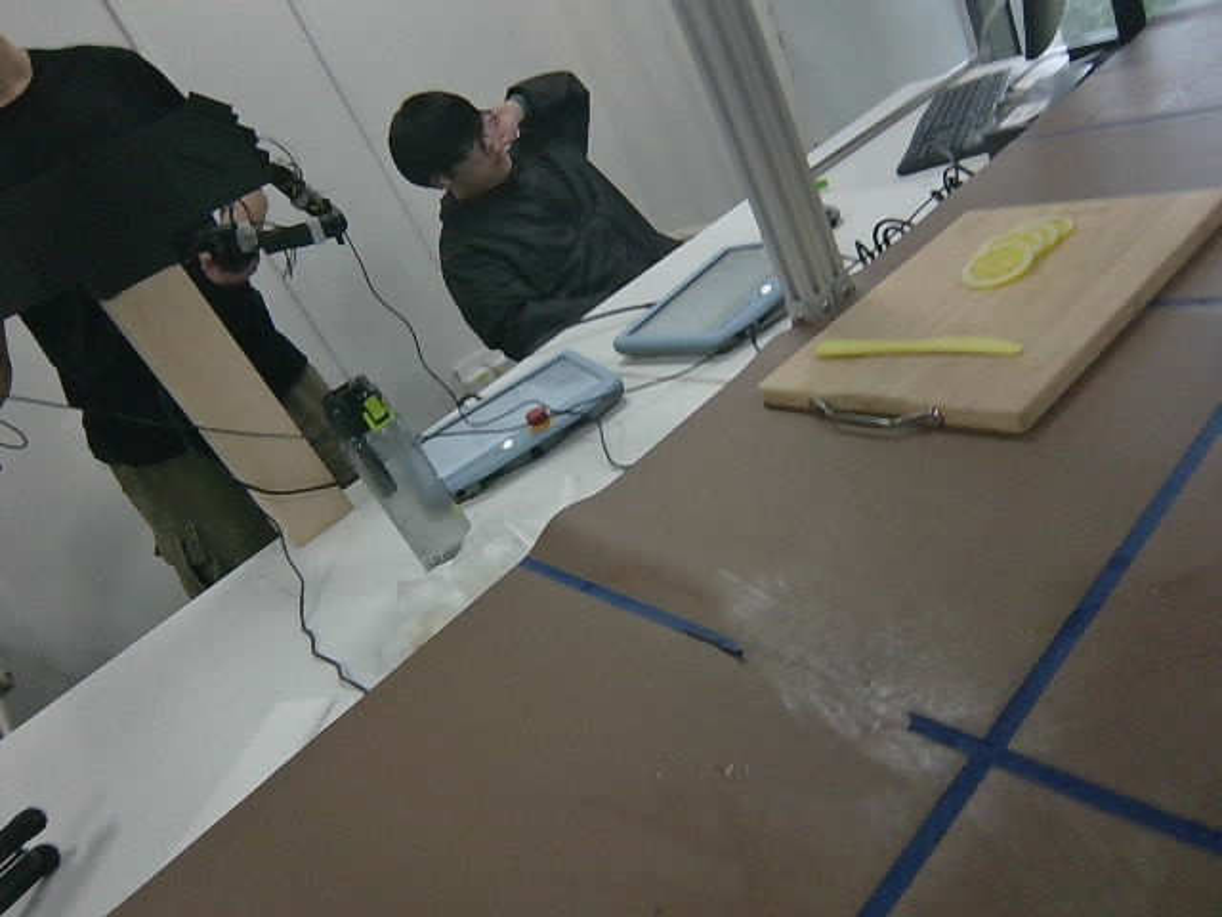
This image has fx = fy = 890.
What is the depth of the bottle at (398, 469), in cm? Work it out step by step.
True span ≈ 6.4 cm
Edge pixels: (371, 488), (423, 453)
Span in the image = √((423 - 371)² + (488 - 453)²) = 63 px
Distance from the camera = focal length · true span / span in the image = 890 · 6.4 / 63 = 90.4 cm
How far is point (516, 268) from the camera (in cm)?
193.4
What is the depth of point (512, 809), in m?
0.49
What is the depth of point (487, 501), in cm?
108.4
